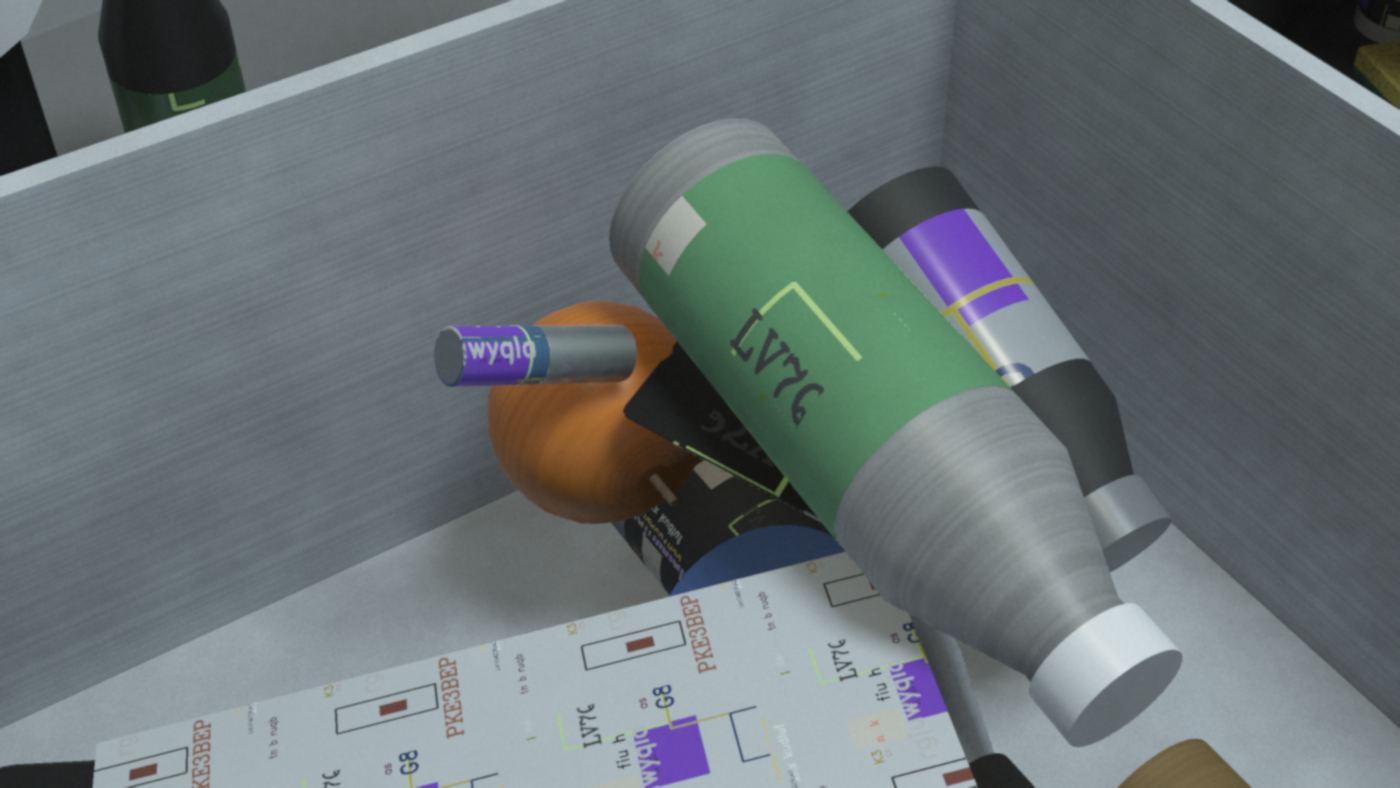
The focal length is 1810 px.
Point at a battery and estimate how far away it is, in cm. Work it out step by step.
Location: (534, 354)
Edges: (434, 356), (636, 354)
Apparent span = sqrt((636 - 434)^2 + (356 - 354)^2) = 202 px
Real span: about 5.2 cm
Distance = focal length * real span / apparent span = 1810 * 5.2 / 202 = 46.6 cm
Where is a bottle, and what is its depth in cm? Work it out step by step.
Location: (886, 421)
Edges: (645, 164), (1144, 708)
Apparent span = sqrt((1144 - 645)^2 + (708 - 164)^2) = 738 px
Real span: about 17.4 cm
Distance = focal length * real span / apparent span = 1810 * 17.4 / 738 = 42.7 cm
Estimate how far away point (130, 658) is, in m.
0.517
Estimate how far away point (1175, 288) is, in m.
0.508
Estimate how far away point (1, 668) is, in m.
0.492
